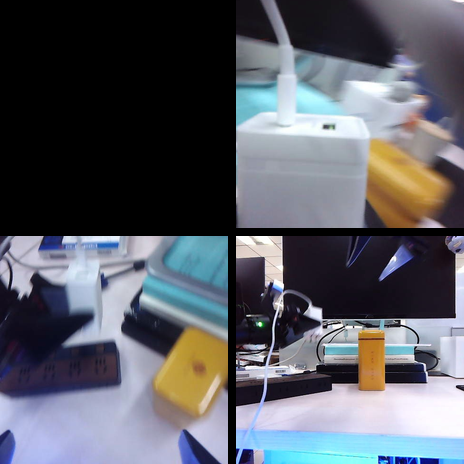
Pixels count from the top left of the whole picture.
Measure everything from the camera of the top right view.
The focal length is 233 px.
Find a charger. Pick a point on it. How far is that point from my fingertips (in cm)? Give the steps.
Where the fingertips would meet: pixel (304, 198), depth: about 9.5 cm
Charger: pixel (301, 172), depth: about 7.1 cm
Forward = object depth - fingertip depth = 7.1 - 9.5 = -2.4 cm
Right of the fingertips: about 0.2 cm
Down from the fingertips: about -1.7 cm
Straight-line distance = sqrt(forward^2 + right^2 + down^2) = sqrt((-2.4)^2 + 0.2^2 + (-1.7)^2) = 2.9 cm
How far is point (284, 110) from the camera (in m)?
0.079
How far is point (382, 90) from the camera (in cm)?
55.8
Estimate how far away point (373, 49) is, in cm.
39.9
